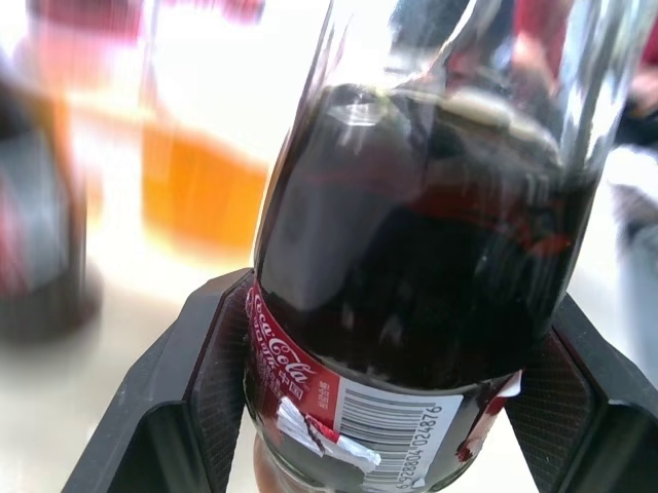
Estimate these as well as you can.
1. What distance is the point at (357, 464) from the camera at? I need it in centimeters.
6.5 centimeters
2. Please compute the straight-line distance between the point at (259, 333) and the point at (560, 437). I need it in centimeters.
5.1 centimeters
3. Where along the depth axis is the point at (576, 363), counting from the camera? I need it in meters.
0.064 meters
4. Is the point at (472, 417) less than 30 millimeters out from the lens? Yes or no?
no
